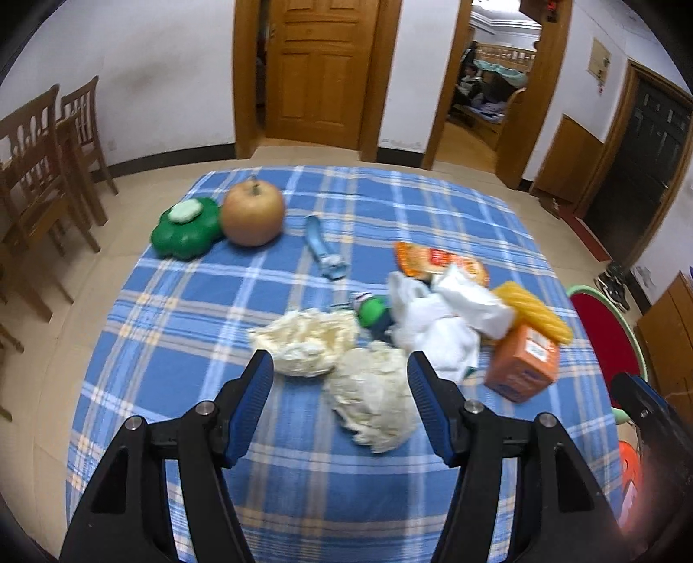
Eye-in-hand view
From the viewpoint of this photo, the spot at pixel (270, 151) is 1.741 m away.
The Euclidean distance from the spot at pixel (475, 291) to the spot at pixel (525, 405) measures 0.116 m.
The range from the camera to the spot at pixel (568, 300) is 0.270 m.
The distance between the lens and the spot at pixel (539, 371) is 0.148 m.
The picture puts the spot at pixel (310, 179) at a depth of 0.365 m.
The spot at pixel (270, 151) and the spot at pixel (539, 371) sit about 2.034 m from each other.
From the viewpoint of this photo, the spot at pixel (310, 125) is 1.775 m away.
The direct distance between the spot at pixel (310, 125) and the spot at pixel (310, 179) works out to 1.790 m.
